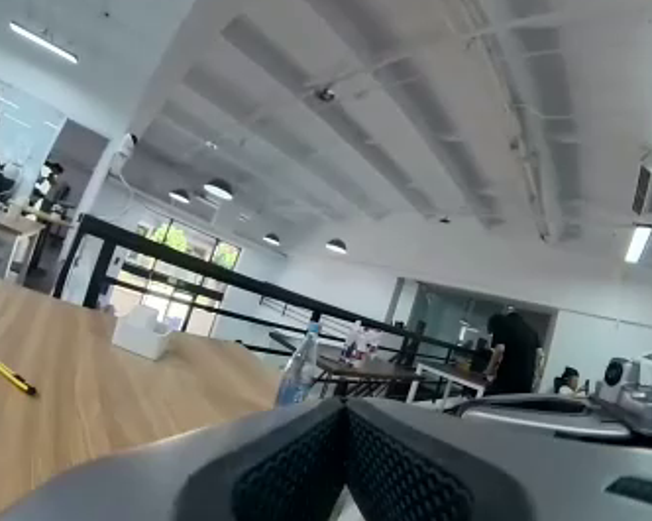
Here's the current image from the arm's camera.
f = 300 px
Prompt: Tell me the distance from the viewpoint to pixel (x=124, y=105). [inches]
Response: around 188 in

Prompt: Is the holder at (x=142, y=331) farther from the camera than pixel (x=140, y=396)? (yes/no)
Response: yes

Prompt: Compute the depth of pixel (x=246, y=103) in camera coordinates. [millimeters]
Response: around 4631 mm

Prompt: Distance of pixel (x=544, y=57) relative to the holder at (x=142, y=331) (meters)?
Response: around 3.24 m

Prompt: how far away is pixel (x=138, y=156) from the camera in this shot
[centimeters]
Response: around 624 cm

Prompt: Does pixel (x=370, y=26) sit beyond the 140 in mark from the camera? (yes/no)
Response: no

